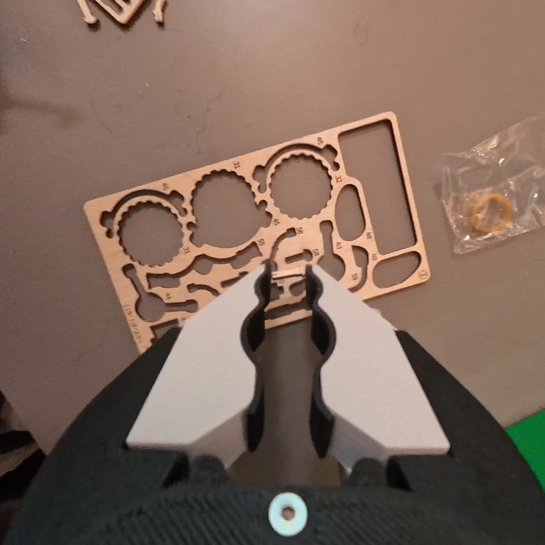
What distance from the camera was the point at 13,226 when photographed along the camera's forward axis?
0.176 metres

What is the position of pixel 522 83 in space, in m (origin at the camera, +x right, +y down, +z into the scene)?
(0.131, -0.097, 0.166)

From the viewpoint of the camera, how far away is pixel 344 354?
8.3cm

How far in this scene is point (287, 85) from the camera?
169mm

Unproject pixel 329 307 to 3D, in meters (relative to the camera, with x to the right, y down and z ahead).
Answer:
(0.019, 0.012, 0.102)

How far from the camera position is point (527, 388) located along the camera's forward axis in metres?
0.176

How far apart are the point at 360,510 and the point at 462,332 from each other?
0.161m

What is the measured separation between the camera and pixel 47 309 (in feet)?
0.586

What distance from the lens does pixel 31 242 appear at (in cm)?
17.6

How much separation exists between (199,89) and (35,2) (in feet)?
0.274

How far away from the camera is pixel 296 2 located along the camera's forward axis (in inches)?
6.52

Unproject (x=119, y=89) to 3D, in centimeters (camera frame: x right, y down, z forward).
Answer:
(-7.4, -8.9, 17.0)

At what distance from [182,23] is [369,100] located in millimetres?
99

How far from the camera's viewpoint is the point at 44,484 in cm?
5.7

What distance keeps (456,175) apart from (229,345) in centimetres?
15.2

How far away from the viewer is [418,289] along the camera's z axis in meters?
0.174
